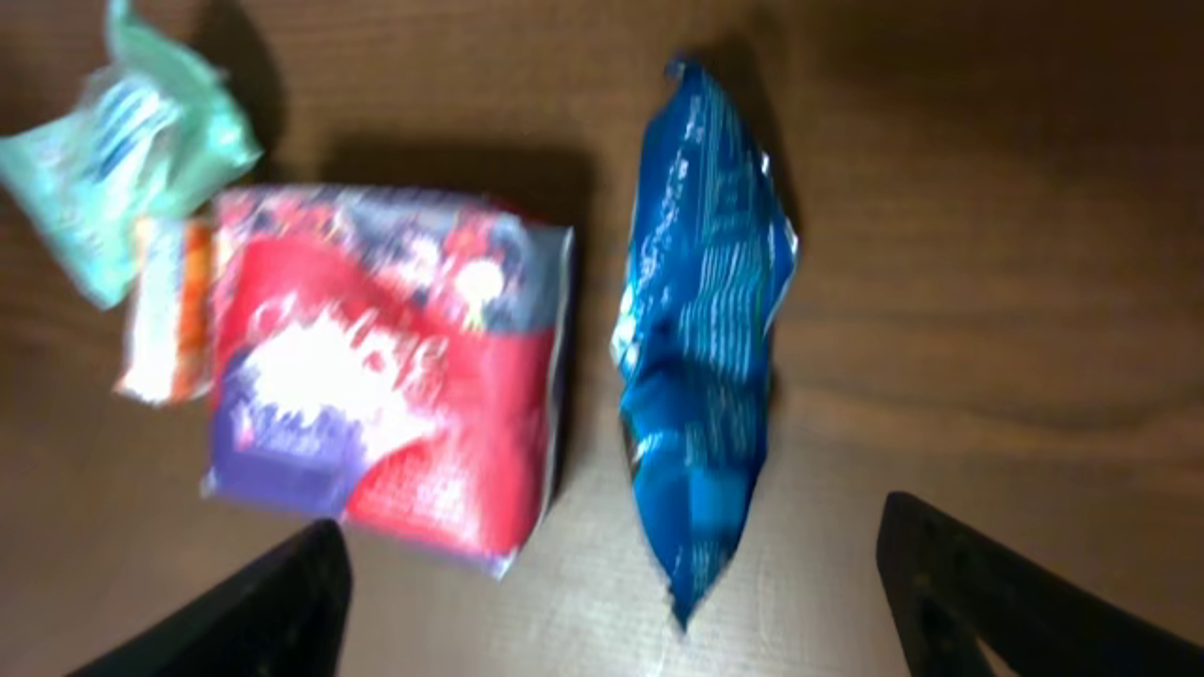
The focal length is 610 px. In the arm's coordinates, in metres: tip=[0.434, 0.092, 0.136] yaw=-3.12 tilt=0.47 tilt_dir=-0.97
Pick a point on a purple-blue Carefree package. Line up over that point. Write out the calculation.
Purple-blue Carefree package: pixel (712, 252)
Spot straight below the gripper: (679, 442)
Offset right in the picture: about 0.008 m
Offset up in the picture: about 0.057 m
Picture right, in the arm's axes = (cos(yaw), sin(yaw)) = (cos(-3.12), sin(-3.12)) = (-1.000, -0.022)
Picture up, in the arm's axes = (-sin(yaw), cos(yaw)) = (0.022, -1.000)
Move = offset right * picture right + offset up * picture up = 0.008 * (-1.000, -0.022) + 0.057 * (0.022, -1.000) = (-0.007, -0.057) m
Target = tip + move = (0.434, 0.092) + (-0.007, -0.057) = (0.427, 0.035) m
Length of the move = sqrt((-0.007)^2 + (-0.057)^2) = 0.057 m
Lined up before moving (within 0.02 m)? 0.057 >= 0.02, so no
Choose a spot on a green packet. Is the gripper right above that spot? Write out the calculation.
Green packet: pixel (153, 143)
Spot straight below the gripper: (679, 442)
Offset right in the picture: about -0.210 m
Offset up in the picture: about 0.104 m
Picture right, in the arm's axes = (cos(yaw), sin(yaw)) = (cos(-3.12), sin(-3.12)) = (-1.000, -0.022)
Picture up, in the arm's axes = (-sin(yaw), cos(yaw)) = (0.022, -1.000)
Move = offset right * picture right + offset up * picture up = -0.210 * (-1.000, -0.022) + 0.104 * (0.022, -1.000) = (0.212, -0.099) m
Target = tip + move = (0.434, 0.092) + (0.212, -0.099) = (0.646, -0.007) m
Length of the move = sqrt(0.212^2 + (-0.099)^2) = 0.234 m
Lined up (within 0.02 m)? 0.234 >= 0.02, so no
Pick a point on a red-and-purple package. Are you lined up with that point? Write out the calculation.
Red-and-purple package: pixel (390, 290)
Spot straight below the gripper: (679, 442)
Offset right in the picture: about -0.093 m
Offset up in the picture: about 0.045 m
Picture right, in the arm's axes = (cos(yaw), sin(yaw)) = (cos(-3.12), sin(-3.12)) = (-1.000, -0.022)
Picture up, in the arm's axes = (-sin(yaw), cos(yaw)) = (0.022, -1.000)
Move = offset right * picture right + offset up * picture up = -0.093 * (-1.000, -0.022) + 0.045 * (0.022, -1.000) = (0.094, -0.043) m
Target = tip + move = (0.434, 0.092) + (0.094, -0.043) = (0.528, 0.049) m
Length of the move = sqrt(0.094^2 + (-0.043)^2) = 0.103 m
Lined up (within 0.02 m)? 0.103 >= 0.02, so no
